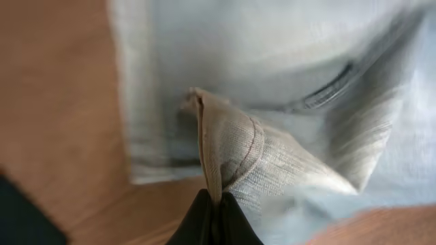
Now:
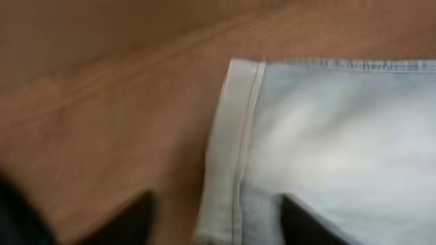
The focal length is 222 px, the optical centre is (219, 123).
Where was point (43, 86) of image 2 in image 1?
out of view
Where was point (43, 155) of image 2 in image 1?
out of view
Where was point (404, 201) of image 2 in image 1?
[293, 23]
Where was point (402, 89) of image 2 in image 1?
out of view
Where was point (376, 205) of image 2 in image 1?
[268, 31]
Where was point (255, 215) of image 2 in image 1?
[154, 60]
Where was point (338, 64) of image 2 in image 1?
out of view
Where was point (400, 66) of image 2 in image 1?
out of view
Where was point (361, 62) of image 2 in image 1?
out of view
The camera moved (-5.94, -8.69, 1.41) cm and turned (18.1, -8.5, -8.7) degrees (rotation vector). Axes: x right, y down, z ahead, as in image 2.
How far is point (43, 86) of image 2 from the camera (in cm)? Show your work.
Match in image 1: out of view, so can't triangulate
Estimated depth ~ 25.7 cm
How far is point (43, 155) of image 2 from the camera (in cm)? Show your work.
Match in image 1: out of view, so can't triangulate
Estimated depth ~ 24.5 cm
